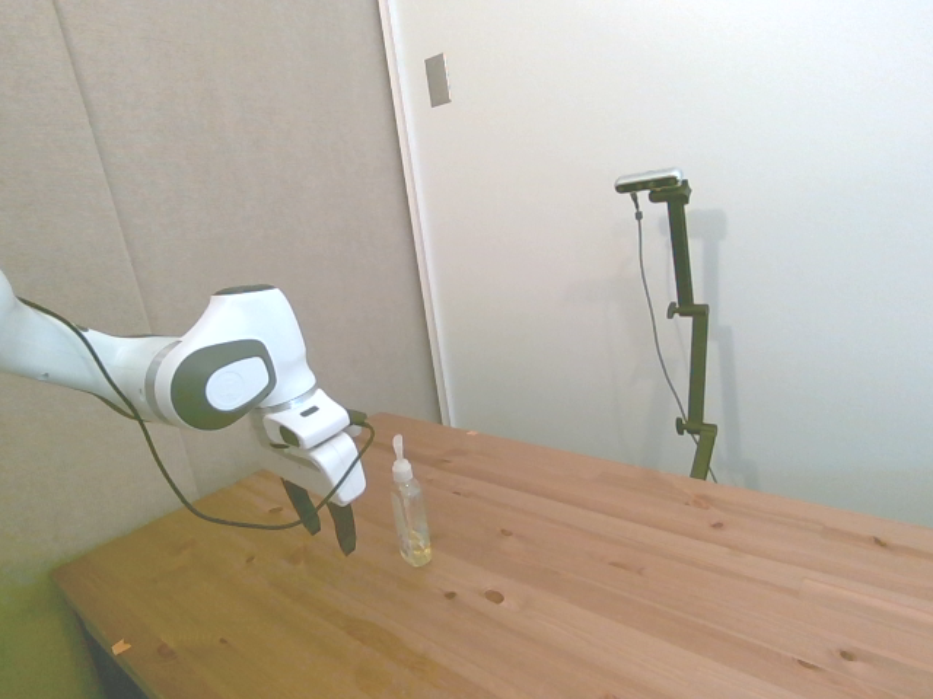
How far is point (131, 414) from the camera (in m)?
0.625
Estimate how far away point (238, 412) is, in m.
0.586
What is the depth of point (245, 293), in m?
0.619
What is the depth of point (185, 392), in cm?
55.3
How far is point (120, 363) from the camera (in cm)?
61.0
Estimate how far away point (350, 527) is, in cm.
71.7
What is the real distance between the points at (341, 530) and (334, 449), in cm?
12.6
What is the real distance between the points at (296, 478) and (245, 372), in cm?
18.7
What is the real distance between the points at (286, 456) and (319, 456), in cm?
10.1
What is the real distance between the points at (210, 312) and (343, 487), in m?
0.237
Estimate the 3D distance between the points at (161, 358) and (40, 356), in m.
0.101
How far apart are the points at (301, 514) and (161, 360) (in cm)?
30.0
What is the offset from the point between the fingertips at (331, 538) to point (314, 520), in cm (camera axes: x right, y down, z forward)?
-2.9, -1.6, 2.5
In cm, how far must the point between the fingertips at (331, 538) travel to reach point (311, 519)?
4.3
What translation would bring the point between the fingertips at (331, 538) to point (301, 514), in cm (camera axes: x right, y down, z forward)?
-4.4, -2.7, 1.2
